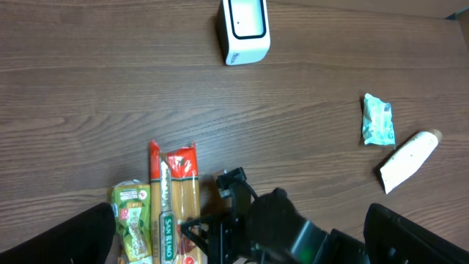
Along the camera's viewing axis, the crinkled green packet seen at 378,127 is 22 inches out.
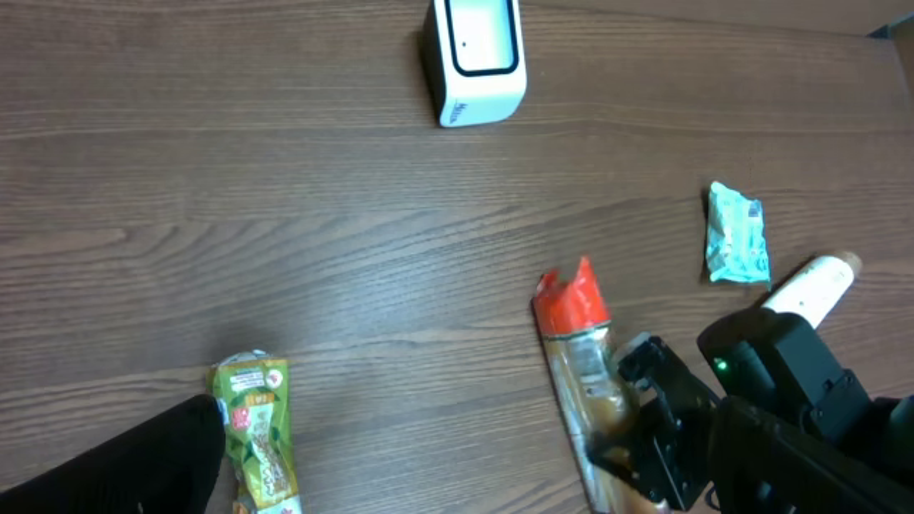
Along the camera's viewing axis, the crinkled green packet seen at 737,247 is 22 inches out.
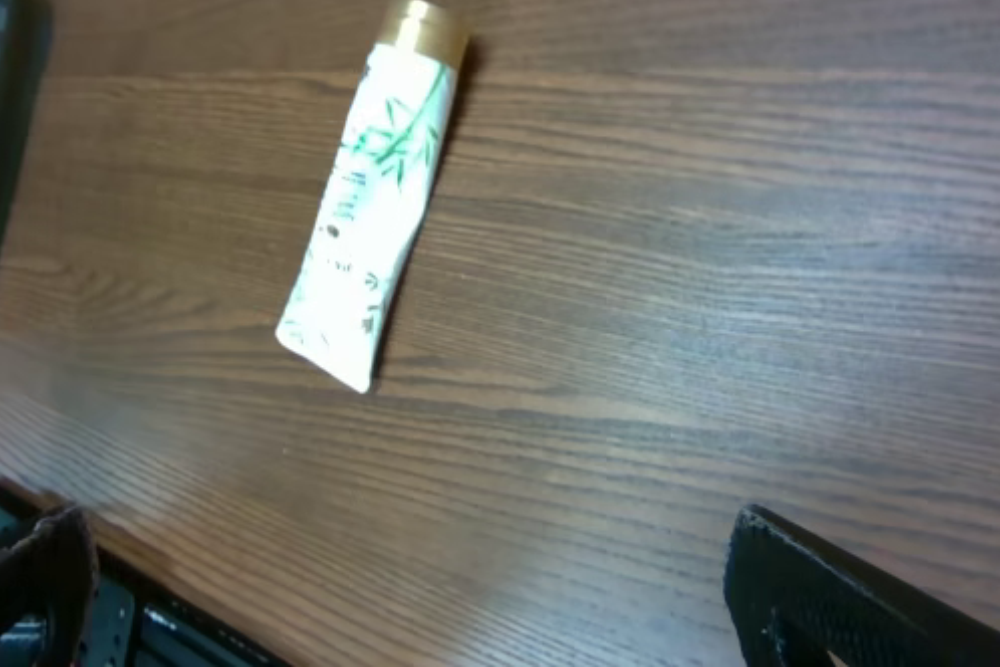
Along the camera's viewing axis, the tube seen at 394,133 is 14 inches out.
